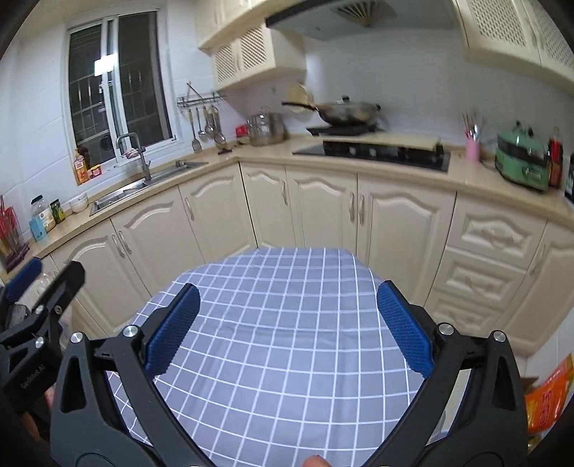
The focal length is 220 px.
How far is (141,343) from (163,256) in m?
1.253

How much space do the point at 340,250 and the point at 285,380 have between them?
31.2 cm

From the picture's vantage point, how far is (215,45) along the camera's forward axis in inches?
52.26

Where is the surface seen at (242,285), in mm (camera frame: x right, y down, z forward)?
(-93, 125, 432)

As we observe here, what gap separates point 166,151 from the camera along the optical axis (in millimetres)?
1504

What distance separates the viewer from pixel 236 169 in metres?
1.356

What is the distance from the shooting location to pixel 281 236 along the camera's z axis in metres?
1.386

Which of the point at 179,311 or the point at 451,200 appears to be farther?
the point at 451,200

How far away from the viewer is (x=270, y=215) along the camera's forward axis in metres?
1.358

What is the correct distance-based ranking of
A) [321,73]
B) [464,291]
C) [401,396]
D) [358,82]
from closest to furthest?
[401,396], [464,291], [358,82], [321,73]

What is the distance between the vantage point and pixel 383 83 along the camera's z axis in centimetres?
101.7

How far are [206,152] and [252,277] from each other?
1.551m

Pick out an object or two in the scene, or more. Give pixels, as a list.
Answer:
- sink [143,183]
- orange bag [545,398]

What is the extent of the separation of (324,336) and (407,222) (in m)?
0.639

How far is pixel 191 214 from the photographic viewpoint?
3.936ft

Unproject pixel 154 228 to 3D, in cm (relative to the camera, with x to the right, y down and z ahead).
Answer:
(-72.8, 2.8, 104.6)

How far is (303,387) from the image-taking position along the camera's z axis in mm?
234

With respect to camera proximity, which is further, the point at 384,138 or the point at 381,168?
the point at 384,138
